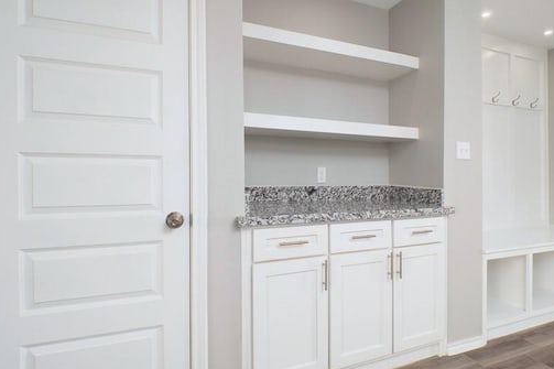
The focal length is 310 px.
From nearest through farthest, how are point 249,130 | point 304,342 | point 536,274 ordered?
point 304,342 → point 249,130 → point 536,274

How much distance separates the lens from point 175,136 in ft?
4.73

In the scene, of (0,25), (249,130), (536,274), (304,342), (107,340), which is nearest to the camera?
(0,25)

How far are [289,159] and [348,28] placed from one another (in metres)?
1.18

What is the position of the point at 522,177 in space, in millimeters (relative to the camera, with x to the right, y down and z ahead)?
(2636, -77, 3183)

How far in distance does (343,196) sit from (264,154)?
713 millimetres

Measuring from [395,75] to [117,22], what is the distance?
1.98 m

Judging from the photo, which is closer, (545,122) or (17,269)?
(17,269)

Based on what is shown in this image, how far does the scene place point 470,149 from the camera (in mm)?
2109

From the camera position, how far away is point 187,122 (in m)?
1.45

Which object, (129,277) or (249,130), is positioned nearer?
(129,277)

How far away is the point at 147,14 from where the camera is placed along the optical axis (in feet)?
4.50

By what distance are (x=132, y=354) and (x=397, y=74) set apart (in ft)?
8.08

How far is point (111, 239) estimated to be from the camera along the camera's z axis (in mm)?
1385

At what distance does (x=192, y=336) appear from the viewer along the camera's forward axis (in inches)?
59.4

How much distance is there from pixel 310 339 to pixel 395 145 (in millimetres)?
1624

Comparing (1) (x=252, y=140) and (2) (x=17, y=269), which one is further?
(1) (x=252, y=140)

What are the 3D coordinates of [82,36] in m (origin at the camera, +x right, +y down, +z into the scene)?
(-0.82, -0.63, 1.28)

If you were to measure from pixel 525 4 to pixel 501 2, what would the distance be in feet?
0.73

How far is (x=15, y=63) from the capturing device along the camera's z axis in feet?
4.02

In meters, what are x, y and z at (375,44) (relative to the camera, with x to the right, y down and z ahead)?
(0.82, -1.17, 2.45)

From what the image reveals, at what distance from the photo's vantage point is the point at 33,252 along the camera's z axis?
4.26 ft

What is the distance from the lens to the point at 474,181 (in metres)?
2.13
